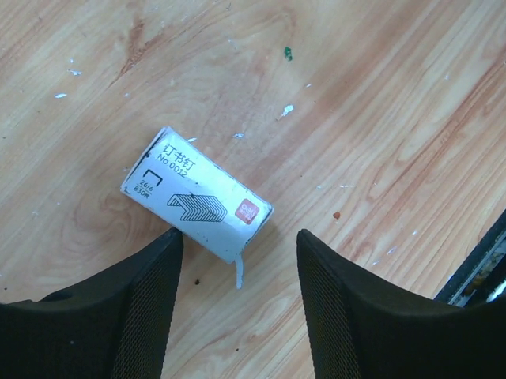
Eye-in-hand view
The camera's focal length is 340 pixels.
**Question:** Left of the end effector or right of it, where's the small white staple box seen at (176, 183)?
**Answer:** Left

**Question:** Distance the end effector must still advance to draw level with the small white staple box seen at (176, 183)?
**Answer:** 0.6 centimetres

